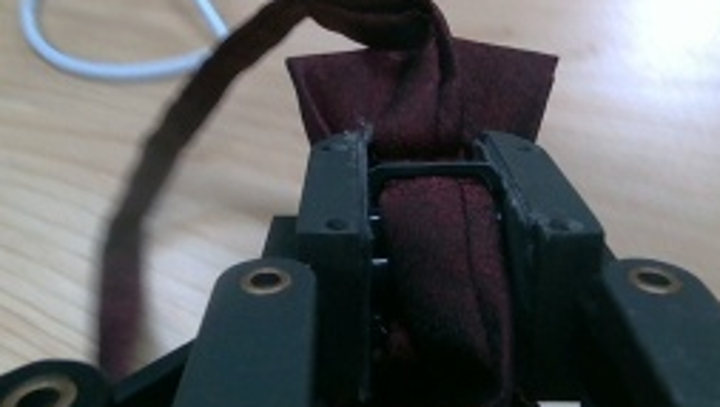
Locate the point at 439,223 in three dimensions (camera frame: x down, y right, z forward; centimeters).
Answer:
(0.3, 1.2, 9.1)

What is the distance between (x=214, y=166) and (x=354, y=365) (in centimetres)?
14.9

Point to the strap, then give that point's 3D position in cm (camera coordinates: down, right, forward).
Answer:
(169, 146), at (-2.1, -6.8, 22.3)

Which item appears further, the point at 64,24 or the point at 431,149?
the point at 64,24

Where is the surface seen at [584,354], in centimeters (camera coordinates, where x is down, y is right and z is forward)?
(1.9, 2.8, 7.8)

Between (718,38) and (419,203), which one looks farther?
(718,38)

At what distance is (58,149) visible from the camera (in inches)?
8.98

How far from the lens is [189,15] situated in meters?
0.266

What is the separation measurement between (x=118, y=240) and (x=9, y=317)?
0.122ft

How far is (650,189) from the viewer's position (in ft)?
0.633

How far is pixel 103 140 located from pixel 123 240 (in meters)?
0.047

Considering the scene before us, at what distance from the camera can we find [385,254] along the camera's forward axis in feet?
0.295

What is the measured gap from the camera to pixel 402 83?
128 mm

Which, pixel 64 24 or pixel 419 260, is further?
pixel 64 24

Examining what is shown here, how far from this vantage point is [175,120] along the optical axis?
9.06 inches

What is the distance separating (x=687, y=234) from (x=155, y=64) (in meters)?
0.203

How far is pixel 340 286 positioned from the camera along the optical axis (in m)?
0.078

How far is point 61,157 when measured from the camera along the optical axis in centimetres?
22.5

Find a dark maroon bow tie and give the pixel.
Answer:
(428, 92)
